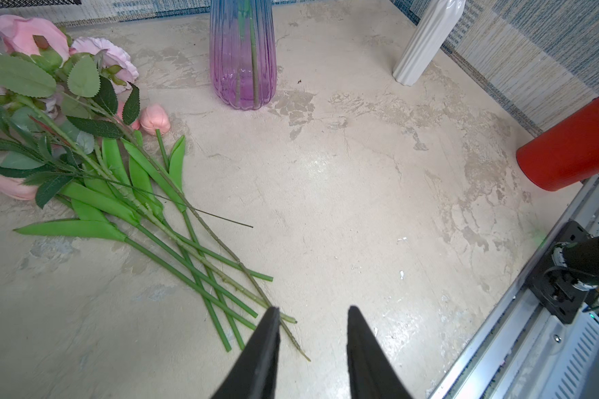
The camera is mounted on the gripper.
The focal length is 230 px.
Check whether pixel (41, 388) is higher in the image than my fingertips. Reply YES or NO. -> NO.
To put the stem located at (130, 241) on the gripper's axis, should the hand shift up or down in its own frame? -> Down.
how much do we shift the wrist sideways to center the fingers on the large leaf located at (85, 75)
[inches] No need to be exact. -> 11 inches to the left.
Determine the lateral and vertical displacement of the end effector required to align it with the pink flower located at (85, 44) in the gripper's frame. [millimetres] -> 301 millimetres to the left, 112 millimetres up.
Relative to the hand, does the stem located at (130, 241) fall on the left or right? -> Left.
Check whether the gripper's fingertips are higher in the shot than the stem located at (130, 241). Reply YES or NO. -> NO.
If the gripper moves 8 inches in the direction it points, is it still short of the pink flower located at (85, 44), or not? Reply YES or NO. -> YES.
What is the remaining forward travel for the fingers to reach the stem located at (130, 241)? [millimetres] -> Around 143 millimetres.
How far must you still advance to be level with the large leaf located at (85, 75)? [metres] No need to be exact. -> Around 0.23 metres.
